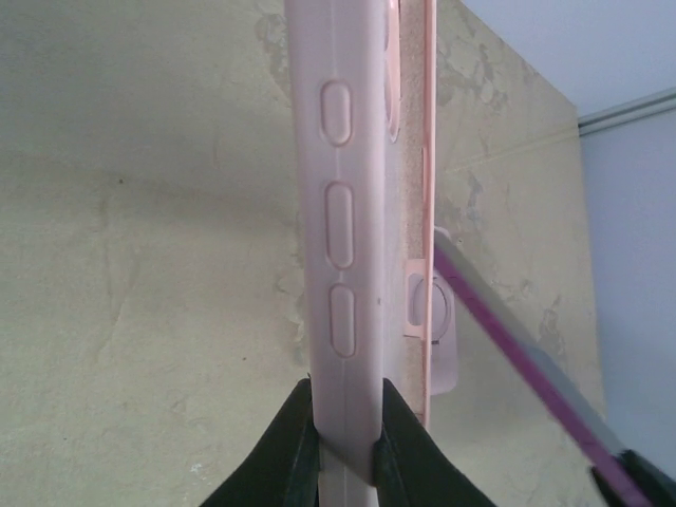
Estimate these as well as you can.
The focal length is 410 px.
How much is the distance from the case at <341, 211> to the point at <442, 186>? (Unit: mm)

approx 383 mm

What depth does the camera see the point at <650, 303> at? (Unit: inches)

I'd estimate 27.1 in.

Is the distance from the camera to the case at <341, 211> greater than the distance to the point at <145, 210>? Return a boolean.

false

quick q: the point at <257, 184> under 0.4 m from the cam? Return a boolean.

true

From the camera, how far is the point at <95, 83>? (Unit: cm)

Close to 21.2 cm.

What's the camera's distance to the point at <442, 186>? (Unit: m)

0.417 m, roughly.

